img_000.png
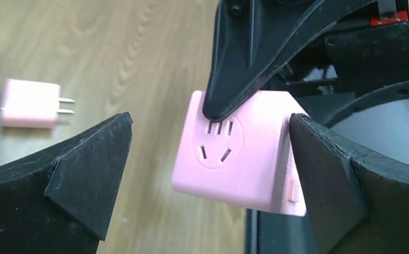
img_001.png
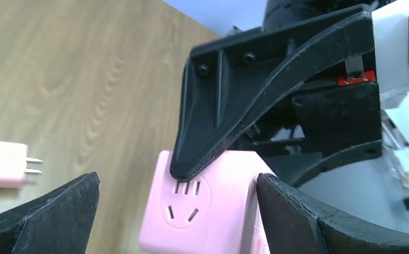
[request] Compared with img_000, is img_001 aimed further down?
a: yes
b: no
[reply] b
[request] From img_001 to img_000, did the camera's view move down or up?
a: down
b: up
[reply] a
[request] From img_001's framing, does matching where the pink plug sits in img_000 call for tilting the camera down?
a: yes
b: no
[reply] a
